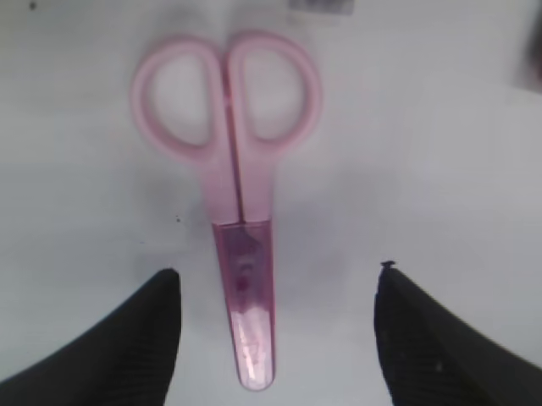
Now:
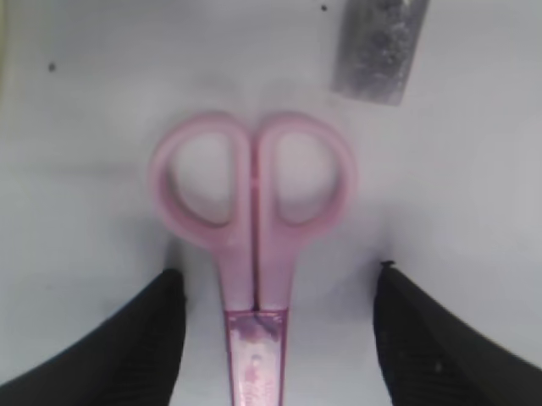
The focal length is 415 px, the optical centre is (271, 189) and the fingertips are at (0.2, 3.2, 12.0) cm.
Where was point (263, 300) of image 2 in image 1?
[247, 212]
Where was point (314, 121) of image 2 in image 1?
[278, 37]
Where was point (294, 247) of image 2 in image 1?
[270, 163]
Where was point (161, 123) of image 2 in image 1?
[137, 50]
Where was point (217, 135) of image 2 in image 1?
[189, 58]
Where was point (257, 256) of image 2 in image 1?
[238, 172]
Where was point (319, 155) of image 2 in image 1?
[285, 71]
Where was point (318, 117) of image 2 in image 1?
[280, 35]
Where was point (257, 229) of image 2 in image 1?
[235, 147]
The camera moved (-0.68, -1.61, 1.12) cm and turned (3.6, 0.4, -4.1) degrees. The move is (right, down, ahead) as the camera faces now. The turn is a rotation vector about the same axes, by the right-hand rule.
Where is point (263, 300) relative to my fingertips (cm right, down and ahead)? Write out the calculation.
In image 1: (247, 212)
Lens distortion: small
Without the rotation = (247, 212) rotated by (-3.6, -0.4, 4.1) degrees = (241, 236)
Parallax in y = 236 - 300 = -64 px
Pixels from centre = 236 - 189 = 47 px
Depth = (focal length * move down - pixels from centre * move ahead) / parallax = (415 * (-1.61) - 47 * 1.12) / (-64) = (-668.15 - 52.64) / (-64) = -720.79 / (-64) = 11.3 cm
Right of the camera = (x - centre x) * depth / focal length = (263 - 271) * 11.3 / 415 = -0.2 cm
Down from the camera = (y - centre y) * depth / focal length = (300 - 189) * 11.3 / 415 = 3.0 cm
From the fingertips = (right, down, depth) - fingertips = (-0.2, 3.0, 11.3) - (0.2, 3.2, 12.0) = (-0.4, -0.2, -0.7) cm
If I closed now, would that point be between the fingertips? yes
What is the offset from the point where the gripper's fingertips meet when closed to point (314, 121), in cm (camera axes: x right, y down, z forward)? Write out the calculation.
In image 1: (278, 37)
Lens distortion: small
Without the rotation = (278, 37) rotated by (-3.6, -0.4, 4.1) degrees = (285, 67)
Parallax in y = 67 - 121 = -54 px
Pixels from centre = 67 - 189 = -122 px
Depth = (focal length * move down - pixels from centre * move ahead) / parallax = (415 * (-1.61) - (-122) * 1.12) / (-54) = (-668.15 - (-136.64)) / (-54) = -531.51 / (-54) = 9.8 cm
Right of the camera = (x - centre x) * depth / focal length = (314 - 271) * 9.8 / 415 = 1.0 cm
Down from the camera = (y - centre y) * depth / focal length = (121 - 189) * 9.8 / 415 = -1.6 cm
From the fingertips = (right, down, depth) - fingertips = (1.0, -1.6, 9.8) - (0.2, 3.2, 12.0) = (0.8, -4.8, -2.2) cm
If I closed now, would that point be between the fingertips? no
